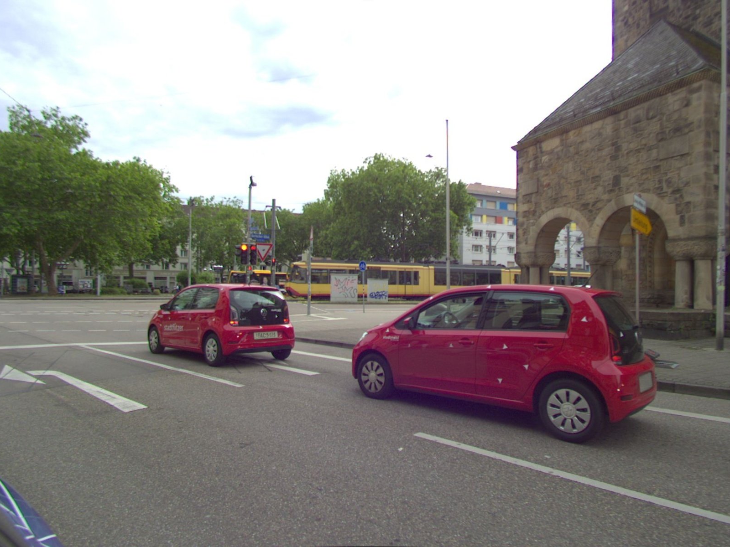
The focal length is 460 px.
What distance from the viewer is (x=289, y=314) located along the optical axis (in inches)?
349

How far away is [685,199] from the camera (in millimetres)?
11922

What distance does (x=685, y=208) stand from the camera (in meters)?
11.9

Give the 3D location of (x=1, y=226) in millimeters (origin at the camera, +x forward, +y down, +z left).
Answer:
(45011, -4469, 35610)

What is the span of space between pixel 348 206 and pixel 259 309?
60259 mm

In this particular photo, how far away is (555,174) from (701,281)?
609cm

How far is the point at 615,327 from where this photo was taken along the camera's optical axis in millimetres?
4145

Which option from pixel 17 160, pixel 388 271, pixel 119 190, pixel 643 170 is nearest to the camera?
pixel 643 170

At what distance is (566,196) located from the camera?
613 inches

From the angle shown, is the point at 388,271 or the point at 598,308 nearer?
the point at 598,308

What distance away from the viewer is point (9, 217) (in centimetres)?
4509

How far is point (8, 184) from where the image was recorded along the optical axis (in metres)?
46.4

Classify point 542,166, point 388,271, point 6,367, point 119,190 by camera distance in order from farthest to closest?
point 119,190, point 388,271, point 542,166, point 6,367

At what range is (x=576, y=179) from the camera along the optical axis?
15147 millimetres

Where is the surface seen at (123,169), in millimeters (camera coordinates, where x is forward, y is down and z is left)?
(59416, -13119, 31276)

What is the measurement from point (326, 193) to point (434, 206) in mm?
19884

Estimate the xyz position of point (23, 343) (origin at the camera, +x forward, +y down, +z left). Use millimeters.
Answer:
(11001, 1627, 8164)

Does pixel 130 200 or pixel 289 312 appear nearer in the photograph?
pixel 289 312

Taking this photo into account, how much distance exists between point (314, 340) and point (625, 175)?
408 inches

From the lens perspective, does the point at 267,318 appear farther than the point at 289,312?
No

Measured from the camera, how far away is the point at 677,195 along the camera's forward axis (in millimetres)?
12079

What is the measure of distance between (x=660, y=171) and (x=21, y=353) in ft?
52.7

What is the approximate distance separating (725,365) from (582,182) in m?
8.84
